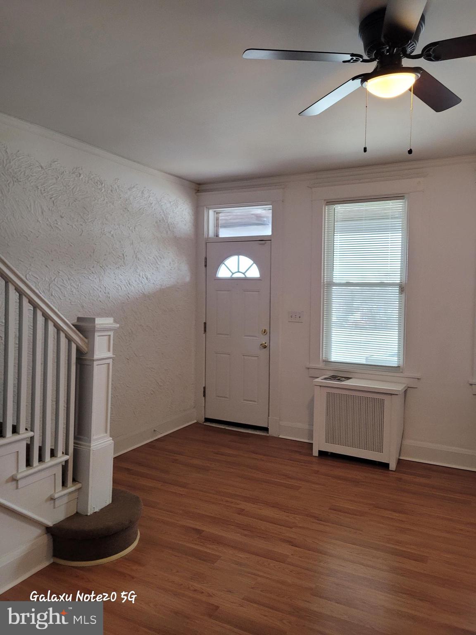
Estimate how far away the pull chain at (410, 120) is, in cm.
214.5
